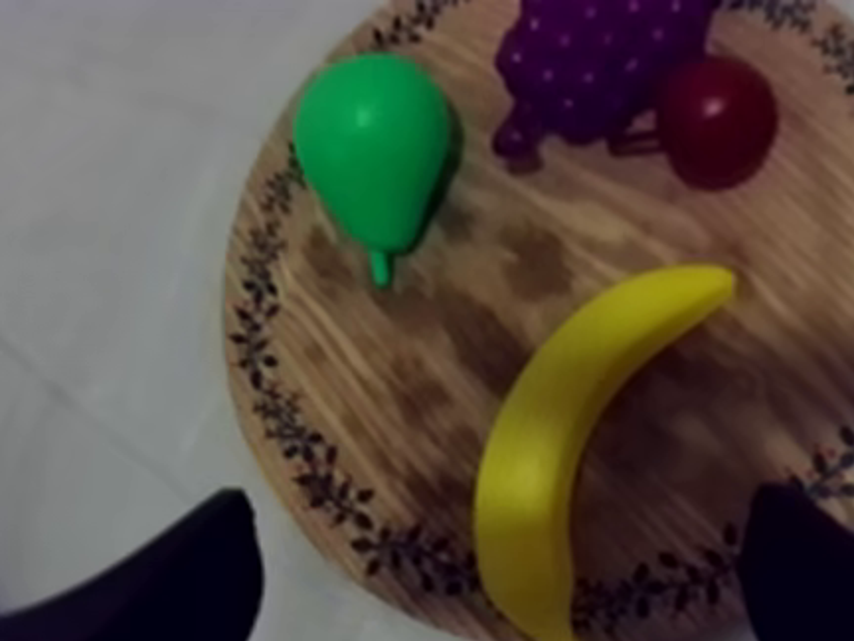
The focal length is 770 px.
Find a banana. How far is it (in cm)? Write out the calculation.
Position in the image: (659, 303)
Edges: (516, 624), (645, 274)
Apparent size = √((645 − 516)² + (624 − 274)²) = 373 px
Physical size ≈ 12.6 cm
Distance from the camera = focal length × physical size / apparent size = 770 × 12.6 / 373 = 26.0 cm
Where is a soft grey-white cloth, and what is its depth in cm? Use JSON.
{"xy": [60, 119], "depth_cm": 39.9}
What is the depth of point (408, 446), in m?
0.30
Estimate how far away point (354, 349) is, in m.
0.31
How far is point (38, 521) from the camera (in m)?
0.35
